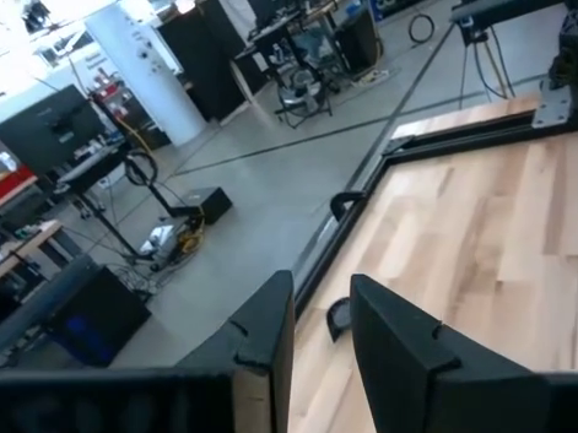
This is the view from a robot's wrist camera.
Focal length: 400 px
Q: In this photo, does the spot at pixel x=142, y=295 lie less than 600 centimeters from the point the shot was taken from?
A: Yes.
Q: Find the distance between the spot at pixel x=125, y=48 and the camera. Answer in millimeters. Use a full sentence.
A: Along the camera's viewing axis, the spot at pixel x=125, y=48 is 4944 millimeters out.
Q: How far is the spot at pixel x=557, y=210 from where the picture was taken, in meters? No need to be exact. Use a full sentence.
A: The range from the camera to the spot at pixel x=557, y=210 is 0.53 meters.
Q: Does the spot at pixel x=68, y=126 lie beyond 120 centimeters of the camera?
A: Yes.
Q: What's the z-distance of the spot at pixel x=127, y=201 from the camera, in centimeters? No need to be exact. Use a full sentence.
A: From where the picture was taken, the spot at pixel x=127, y=201 is about 452 centimeters away.
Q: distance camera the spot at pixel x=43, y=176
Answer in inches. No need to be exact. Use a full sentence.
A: Seen from the camera, the spot at pixel x=43, y=176 lies at a depth of 116 inches.
